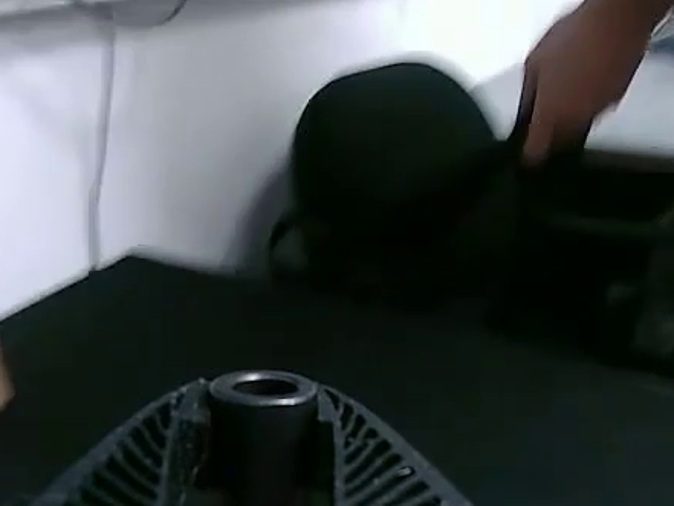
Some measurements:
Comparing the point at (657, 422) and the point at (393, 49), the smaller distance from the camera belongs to the point at (657, 422).
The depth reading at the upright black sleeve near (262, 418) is 117 millimetres.
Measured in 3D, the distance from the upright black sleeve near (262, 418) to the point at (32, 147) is 552 millimetres.
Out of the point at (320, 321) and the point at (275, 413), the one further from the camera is the point at (320, 321).
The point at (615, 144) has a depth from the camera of 1116 millimetres.
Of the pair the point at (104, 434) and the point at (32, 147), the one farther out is the point at (32, 147).
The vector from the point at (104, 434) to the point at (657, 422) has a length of 353 millimetres.
